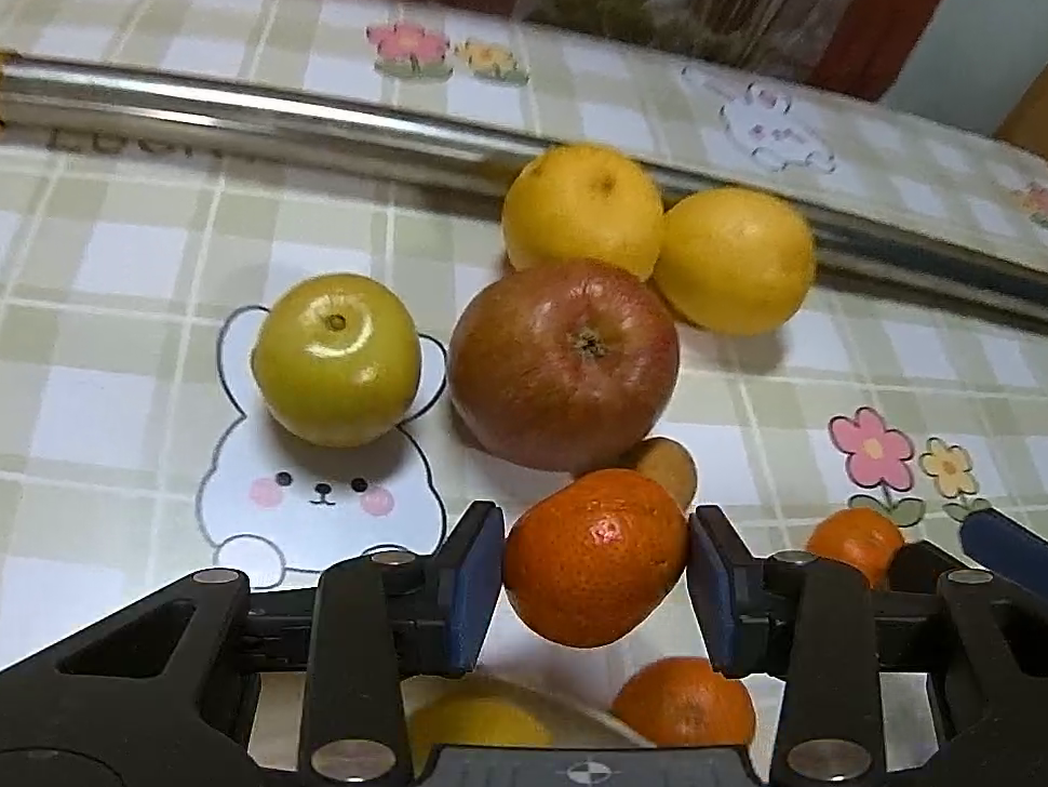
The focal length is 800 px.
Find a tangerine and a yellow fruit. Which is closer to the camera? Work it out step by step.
Tangerine: pixel (595, 559), depth ≈ 13.1 cm
Yellow fruit: pixel (477, 719), depth ≈ 15.2 cm
Depths: 13.1 < 15.2
Answer: tangerine
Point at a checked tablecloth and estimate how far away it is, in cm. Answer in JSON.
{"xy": [11, 270], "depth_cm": 21.0}
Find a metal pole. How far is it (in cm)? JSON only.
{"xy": [225, 111], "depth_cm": 25.9}
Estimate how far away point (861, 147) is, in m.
0.468
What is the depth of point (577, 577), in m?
0.130
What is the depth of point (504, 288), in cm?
21.4
